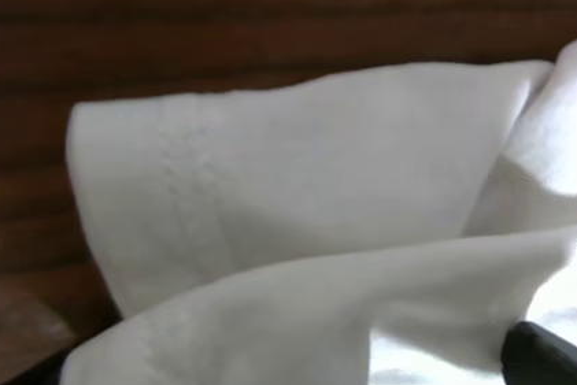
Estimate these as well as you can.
Q1. What's the left-right, up-down, front-back correction to get the jaws on the hemmed white fabric @ (326,176), in millimeters?
A1. Right: 3 mm, then up: 36 mm, then forward: 9 mm

